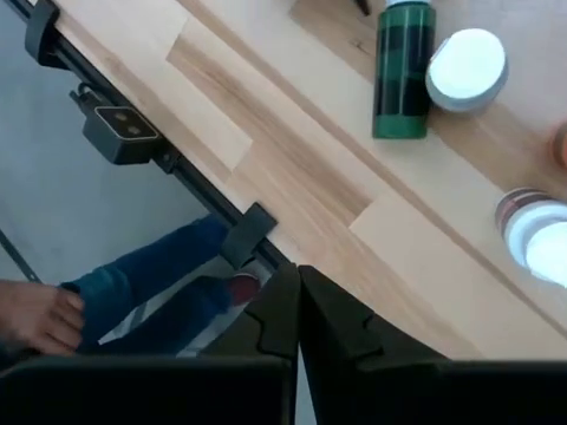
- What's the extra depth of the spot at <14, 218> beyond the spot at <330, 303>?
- 1.715 m
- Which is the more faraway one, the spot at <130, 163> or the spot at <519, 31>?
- The spot at <130, 163>
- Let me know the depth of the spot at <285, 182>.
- 0.303 m
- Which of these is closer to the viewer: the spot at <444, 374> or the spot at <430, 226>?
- The spot at <444, 374>
